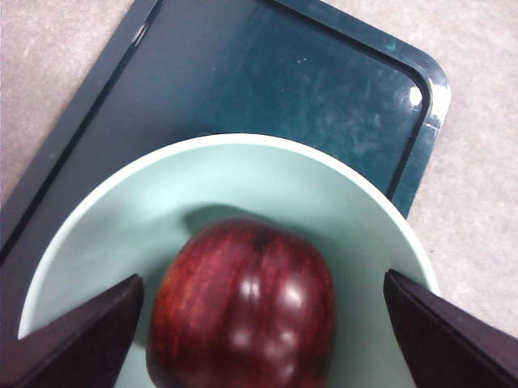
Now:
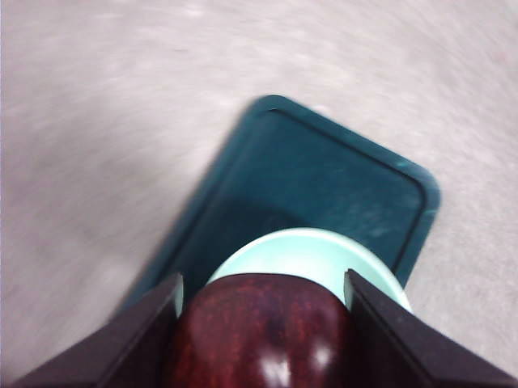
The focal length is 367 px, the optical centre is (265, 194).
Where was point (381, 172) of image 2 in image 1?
[363, 61]
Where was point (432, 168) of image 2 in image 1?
[433, 56]
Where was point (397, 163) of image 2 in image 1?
[385, 45]
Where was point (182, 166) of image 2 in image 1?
[50, 60]
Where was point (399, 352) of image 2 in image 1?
on the gripper
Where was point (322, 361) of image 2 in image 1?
moved
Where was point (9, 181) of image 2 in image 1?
out of view
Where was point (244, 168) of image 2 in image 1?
[153, 60]
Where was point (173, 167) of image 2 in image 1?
[35, 62]
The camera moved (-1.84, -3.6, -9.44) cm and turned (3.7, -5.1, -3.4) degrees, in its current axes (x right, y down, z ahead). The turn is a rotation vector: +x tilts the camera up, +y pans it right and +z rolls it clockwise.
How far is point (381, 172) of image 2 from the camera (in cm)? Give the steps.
Same point in image 1: (363, 61)
Lens distortion: small
Without the rotation = (363, 61) rotated by (-3.7, 5.1, 3.4) degrees = (404, 91)
Disparity in y = 91 - 172 = -81 px
Pixels from centre = 91 - 194 = -103 px
Depth = (focal length · move down - pixels from centre · move ahead) / disparity = (367 · (-3.6) - (-103) · (-9.44)) / (-81) = (-1321.2 - 972.32) / (-81) = -2293.52 / (-81) = 28.3 cm
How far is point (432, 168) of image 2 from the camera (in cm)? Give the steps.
Same point in image 1: (433, 56)
Lens distortion: small
Without the rotation = (433, 56) rotated by (-3.7, 5.1, 3.4) degrees = (478, 88)
Disparity in y = 88 - 168 = -80 px
Pixels from centre = 88 - 194 = -106 px
Depth = (focal length · move down - pixels from centre · move ahead) / disparity = (367 · (-3.6) - (-106) · (-9.44)) / (-80) = (-1321.2 - 1000.64) / (-80) = -2321.84 / (-80) = 29.0 cm
